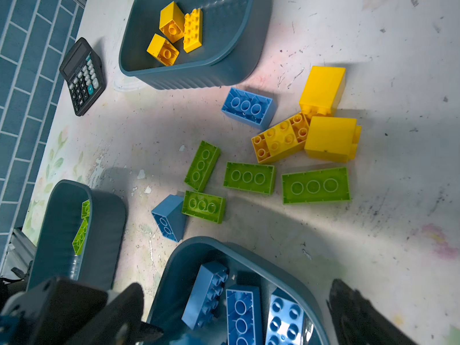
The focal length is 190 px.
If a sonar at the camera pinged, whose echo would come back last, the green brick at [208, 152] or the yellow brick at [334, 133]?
the green brick
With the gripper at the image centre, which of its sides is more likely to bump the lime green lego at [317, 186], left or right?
right
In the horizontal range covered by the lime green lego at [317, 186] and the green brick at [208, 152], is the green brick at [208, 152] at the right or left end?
left
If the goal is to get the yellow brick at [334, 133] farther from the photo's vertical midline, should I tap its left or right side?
left
